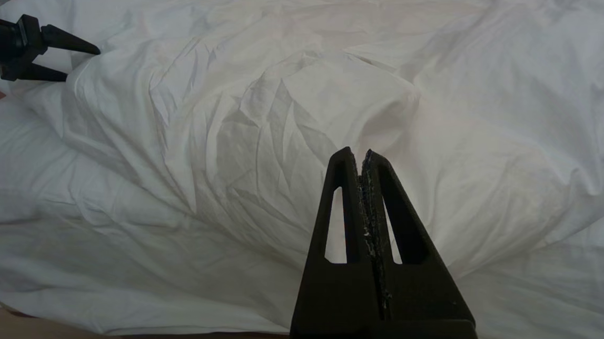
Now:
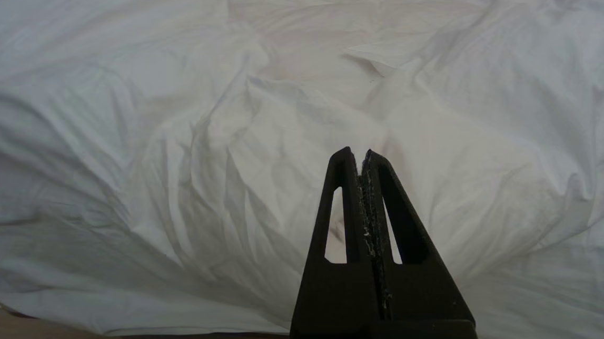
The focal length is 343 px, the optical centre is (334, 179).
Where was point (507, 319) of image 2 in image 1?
[507, 318]
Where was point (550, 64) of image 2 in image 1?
[549, 64]
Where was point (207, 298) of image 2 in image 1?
[207, 298]
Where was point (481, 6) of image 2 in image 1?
[481, 6]
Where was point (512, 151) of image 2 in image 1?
[511, 150]
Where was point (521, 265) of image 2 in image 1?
[521, 265]
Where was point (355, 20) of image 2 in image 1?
[355, 20]
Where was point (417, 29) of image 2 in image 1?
[417, 30]
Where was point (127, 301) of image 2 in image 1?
[127, 301]
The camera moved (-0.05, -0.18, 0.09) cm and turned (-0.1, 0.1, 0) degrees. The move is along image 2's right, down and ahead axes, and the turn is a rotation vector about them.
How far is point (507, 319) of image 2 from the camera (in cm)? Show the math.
Match in image 1: (507, 318)
Lens distortion: small
Without the rotation = (507, 318) rotated by (0.1, -0.1, 0) degrees = (506, 317)
Shift in y = 317 − 319 = -2 px, too small to triangulate
Depth ≈ 45.0 cm
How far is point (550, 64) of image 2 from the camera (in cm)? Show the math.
Match in image 1: (549, 64)
Lens distortion: small
Without the rotation = (549, 64) rotated by (0.1, -0.1, 0) degrees = (548, 63)
Shift in x = 548 − 550 = -2 px, too small to triangulate
Depth ≈ 36.6 cm
